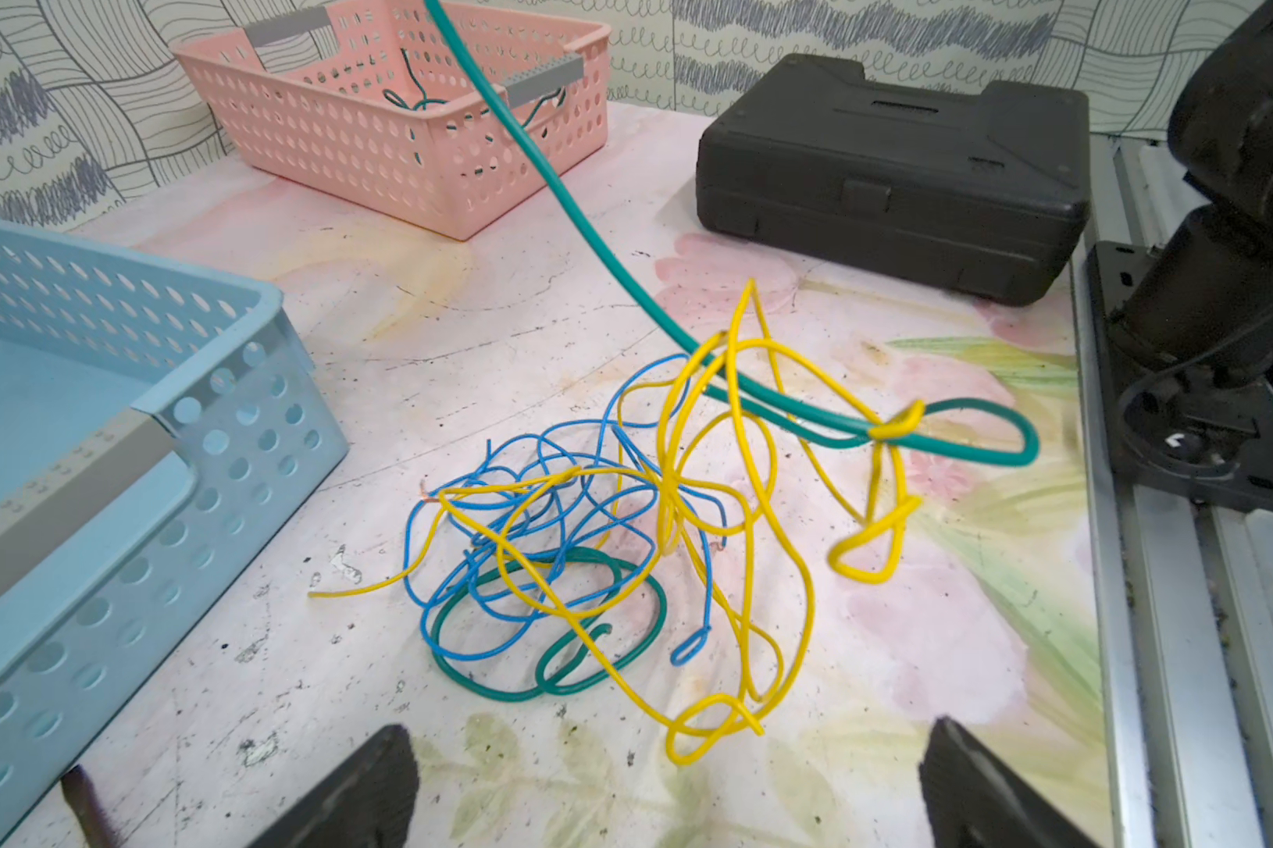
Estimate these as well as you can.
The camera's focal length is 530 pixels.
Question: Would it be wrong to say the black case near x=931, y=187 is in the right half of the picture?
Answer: No

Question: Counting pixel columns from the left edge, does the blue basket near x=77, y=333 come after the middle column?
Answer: No

